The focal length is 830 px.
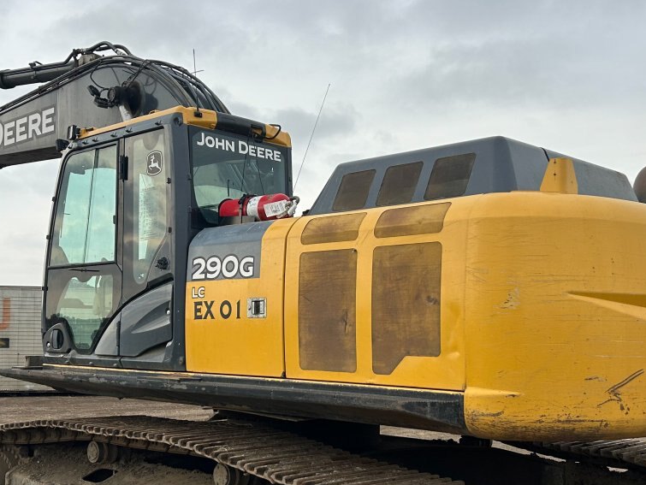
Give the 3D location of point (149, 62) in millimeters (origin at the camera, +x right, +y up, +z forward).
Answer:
(-1372, 1418, 6728)

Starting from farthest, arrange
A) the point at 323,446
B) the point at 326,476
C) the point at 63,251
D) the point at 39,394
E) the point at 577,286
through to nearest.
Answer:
the point at 39,394
the point at 63,251
the point at 323,446
the point at 326,476
the point at 577,286

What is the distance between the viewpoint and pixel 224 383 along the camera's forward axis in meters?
4.91

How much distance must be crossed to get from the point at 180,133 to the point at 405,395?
8.65 feet

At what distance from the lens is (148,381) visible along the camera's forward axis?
212 inches

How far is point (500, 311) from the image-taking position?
3.71 m

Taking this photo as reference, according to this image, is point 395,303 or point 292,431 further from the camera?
point 292,431

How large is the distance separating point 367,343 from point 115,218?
2566 mm

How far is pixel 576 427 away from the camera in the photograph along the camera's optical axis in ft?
12.0

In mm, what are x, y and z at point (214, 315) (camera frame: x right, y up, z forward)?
(-667, -448, 5095)

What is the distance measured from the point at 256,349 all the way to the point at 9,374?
9.62ft

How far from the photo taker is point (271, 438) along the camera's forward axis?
5367mm

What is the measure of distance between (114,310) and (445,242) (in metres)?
2.85

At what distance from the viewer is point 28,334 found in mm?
20997

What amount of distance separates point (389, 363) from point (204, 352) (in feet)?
4.85

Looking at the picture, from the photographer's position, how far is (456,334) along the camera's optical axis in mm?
3820

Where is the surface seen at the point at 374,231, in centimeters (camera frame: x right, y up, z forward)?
(26, 5, 431)

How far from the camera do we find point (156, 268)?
5578 millimetres

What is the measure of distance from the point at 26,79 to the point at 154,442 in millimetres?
4580

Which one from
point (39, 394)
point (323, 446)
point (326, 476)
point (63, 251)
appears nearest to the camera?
point (326, 476)

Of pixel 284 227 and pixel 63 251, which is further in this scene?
pixel 63 251

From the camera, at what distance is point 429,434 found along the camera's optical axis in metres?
14.2

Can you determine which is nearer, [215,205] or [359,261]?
[359,261]
